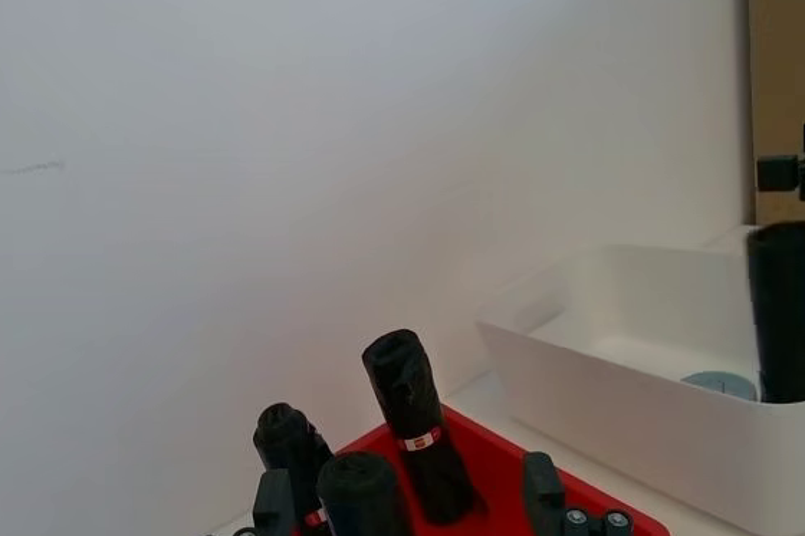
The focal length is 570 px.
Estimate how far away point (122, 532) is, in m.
0.489
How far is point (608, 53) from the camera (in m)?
0.661
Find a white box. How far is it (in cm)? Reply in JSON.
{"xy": [592, 341], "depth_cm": 62.6}
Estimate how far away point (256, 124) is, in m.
0.483
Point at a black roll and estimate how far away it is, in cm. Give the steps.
Location: (396, 359)
Edge pixels: (395, 437), (443, 418)
Size in pixels = √((443 - 395)² + (437 - 418)²) = 52 px
Actual size ≈ 3.8 cm
Depth = focal length · actual size / size in pixels = 570 · 3.8 / 52 = 41.7 cm
